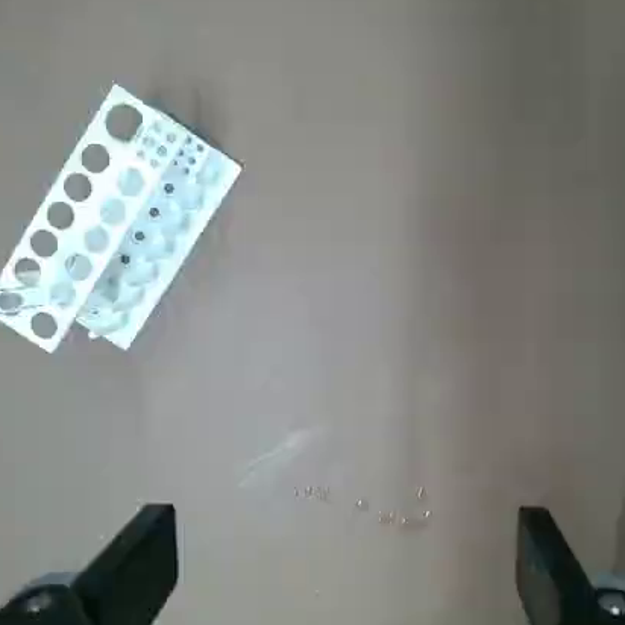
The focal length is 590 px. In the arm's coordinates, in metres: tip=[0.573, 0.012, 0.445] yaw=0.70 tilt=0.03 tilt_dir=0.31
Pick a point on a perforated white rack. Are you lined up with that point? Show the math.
Perforated white rack: at (138, 188)
Spot straight below the gripper: (367, 314)
Offset right in the image ≈ -0.184 m
Offset up in the image ≈ 0.118 m
Image right, in the arm's axes = (cos(yaw), sin(yaw)) = (cos(0.70), sin(0.70)) = (0.765, 0.644)
Image up, in the arm's axes = (-sin(yaw), cos(yaw)) = (-0.644, 0.765)
Move = offset right × image right + offset up × image up = -0.184 × (0.765, 0.644) + 0.118 × (-0.644, 0.765) = (-0.217, -0.028) m
New position = tip + move = (0.573, 0.012) + (-0.217, -0.028) = (0.356, -0.016) m
Distance to move = √((-0.217)² + (-0.028)²) = 0.219 m
Lined up (within 0.02 m)? 0.219 ≥ 0.02, so no
